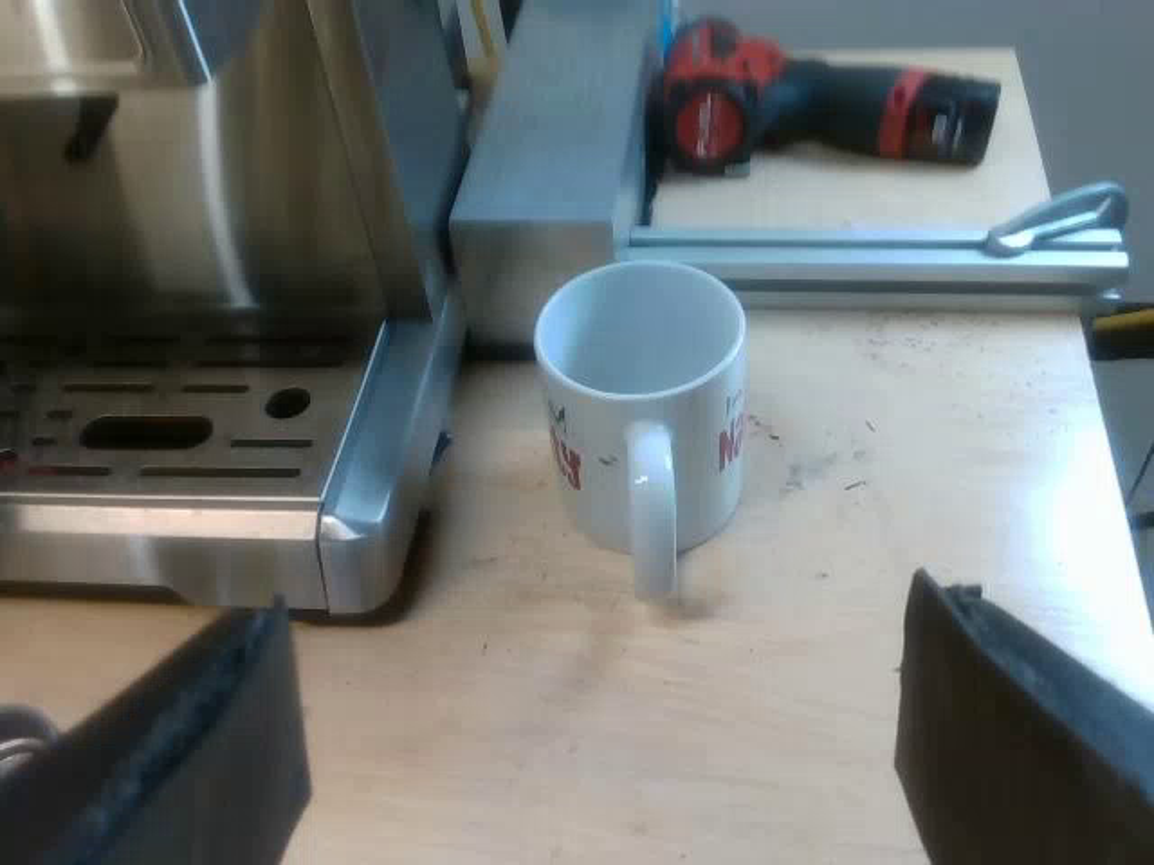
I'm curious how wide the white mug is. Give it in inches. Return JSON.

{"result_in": 3.0}

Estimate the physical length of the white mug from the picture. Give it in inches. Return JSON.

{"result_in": 5.3}

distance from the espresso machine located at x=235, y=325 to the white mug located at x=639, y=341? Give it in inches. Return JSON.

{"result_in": 7.4}

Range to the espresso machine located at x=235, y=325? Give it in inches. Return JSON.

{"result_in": 19.9}

